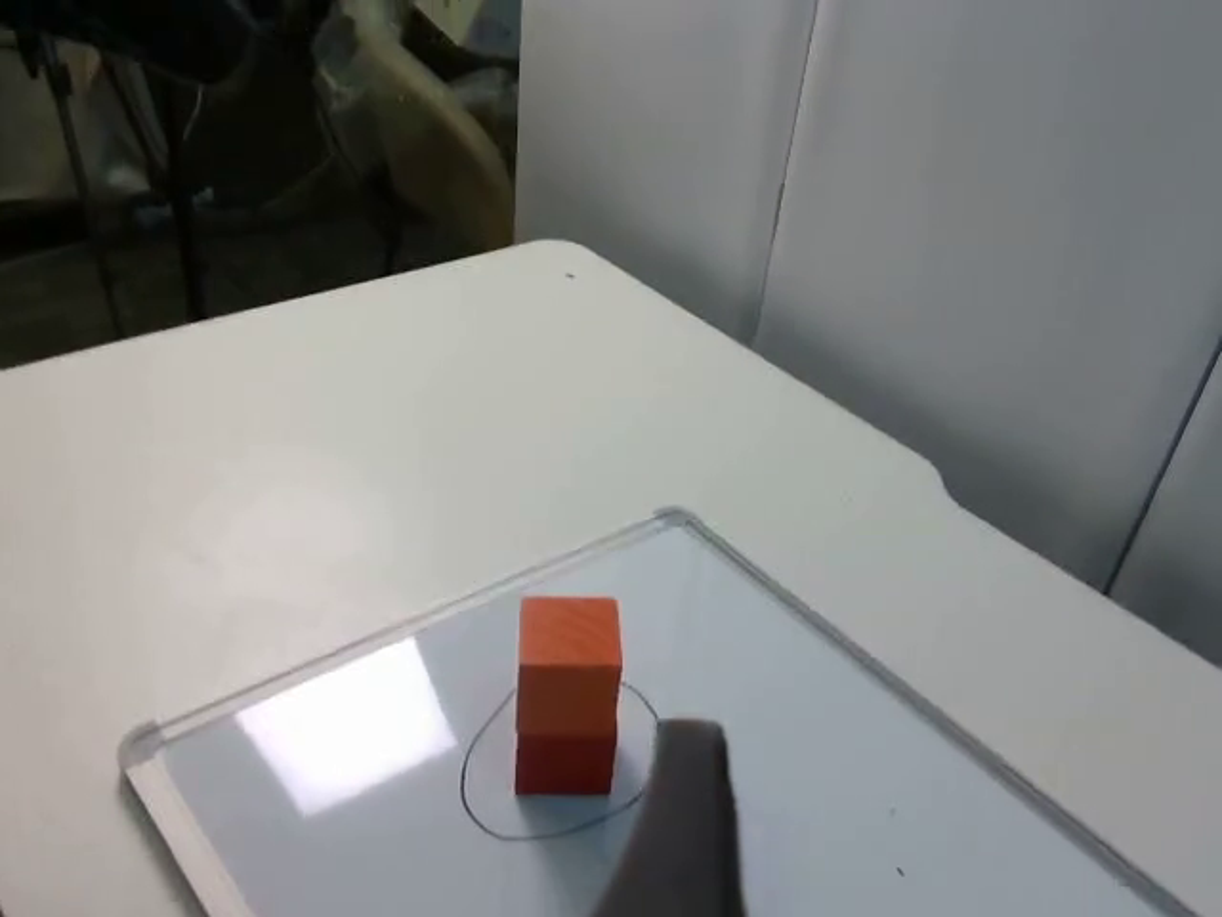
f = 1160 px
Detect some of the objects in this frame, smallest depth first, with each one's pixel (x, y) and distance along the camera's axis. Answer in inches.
1. orange block: [569, 673]; 21.5 in
2. orange block: [545, 765]; 23.1 in
3. whiteboard: [373, 776]; 23.9 in

